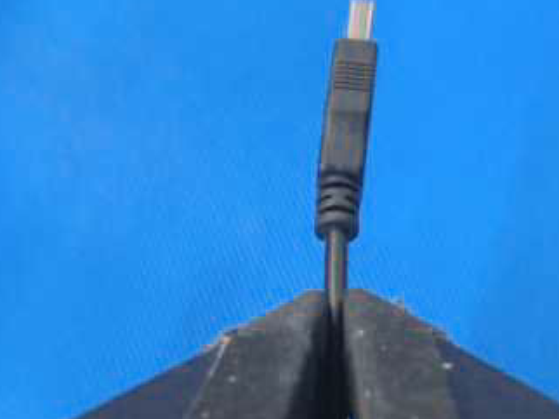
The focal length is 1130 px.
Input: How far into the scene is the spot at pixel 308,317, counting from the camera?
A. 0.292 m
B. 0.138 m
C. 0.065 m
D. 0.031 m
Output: B.
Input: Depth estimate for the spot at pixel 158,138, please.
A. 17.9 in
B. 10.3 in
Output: B.
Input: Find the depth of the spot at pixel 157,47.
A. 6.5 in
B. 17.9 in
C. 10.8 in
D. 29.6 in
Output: C.
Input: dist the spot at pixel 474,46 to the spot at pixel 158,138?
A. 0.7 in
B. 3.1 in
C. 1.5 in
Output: B.
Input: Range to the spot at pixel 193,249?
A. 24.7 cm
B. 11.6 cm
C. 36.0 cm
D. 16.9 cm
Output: A.
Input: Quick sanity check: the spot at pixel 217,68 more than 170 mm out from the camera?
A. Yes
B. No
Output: A.
